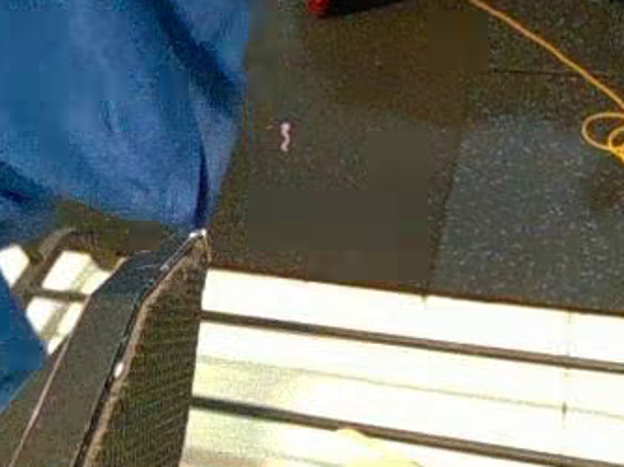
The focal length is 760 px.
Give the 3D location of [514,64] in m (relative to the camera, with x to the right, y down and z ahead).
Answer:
(0.332, -0.277, 1.216)

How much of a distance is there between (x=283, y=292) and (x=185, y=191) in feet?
1.906

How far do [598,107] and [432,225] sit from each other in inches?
13.21

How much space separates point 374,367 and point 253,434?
0.158m

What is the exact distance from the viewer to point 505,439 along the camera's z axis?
849mm

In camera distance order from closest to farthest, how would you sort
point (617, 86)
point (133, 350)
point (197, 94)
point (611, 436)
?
point (133, 350) < point (197, 94) < point (611, 436) < point (617, 86)

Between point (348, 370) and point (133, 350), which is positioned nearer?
point (133, 350)

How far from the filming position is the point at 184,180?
0.439 meters

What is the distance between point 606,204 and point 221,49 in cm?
74.4

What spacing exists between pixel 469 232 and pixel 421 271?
0.089 metres

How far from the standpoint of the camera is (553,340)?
2.973ft

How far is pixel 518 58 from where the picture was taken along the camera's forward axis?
48.07 inches

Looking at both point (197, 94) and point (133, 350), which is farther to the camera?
point (197, 94)

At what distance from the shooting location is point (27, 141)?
38.5 cm

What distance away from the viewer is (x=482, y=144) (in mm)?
1115

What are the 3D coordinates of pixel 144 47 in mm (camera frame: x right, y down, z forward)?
(-89, -99, 405)

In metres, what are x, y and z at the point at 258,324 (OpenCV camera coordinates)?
(-0.066, 0.112, 0.982)

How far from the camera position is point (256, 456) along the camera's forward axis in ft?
2.899

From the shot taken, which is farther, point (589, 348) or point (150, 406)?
point (589, 348)

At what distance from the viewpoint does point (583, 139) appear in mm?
1087

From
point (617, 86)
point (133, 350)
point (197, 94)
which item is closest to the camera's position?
point (133, 350)

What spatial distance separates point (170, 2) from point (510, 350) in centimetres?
64.5

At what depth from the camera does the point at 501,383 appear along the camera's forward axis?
887 mm
